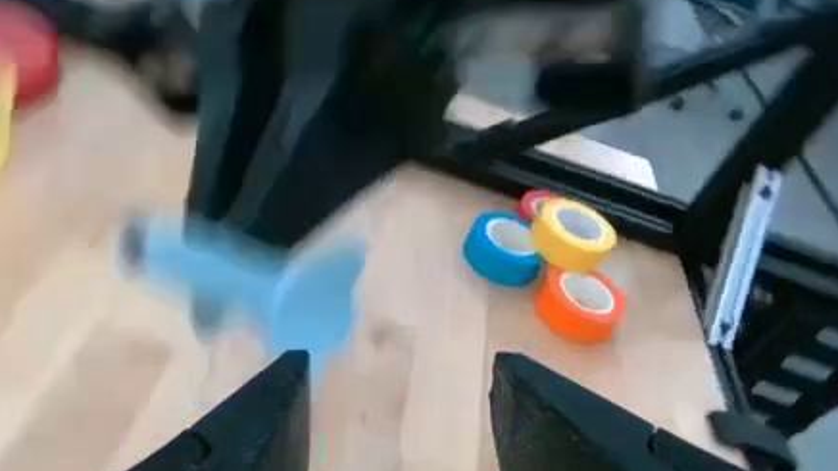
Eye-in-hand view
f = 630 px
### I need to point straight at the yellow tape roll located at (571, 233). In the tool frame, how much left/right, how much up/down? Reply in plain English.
It's 17.0 centimetres right and 8.9 centimetres down.

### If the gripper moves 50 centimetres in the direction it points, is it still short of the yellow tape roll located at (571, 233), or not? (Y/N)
N

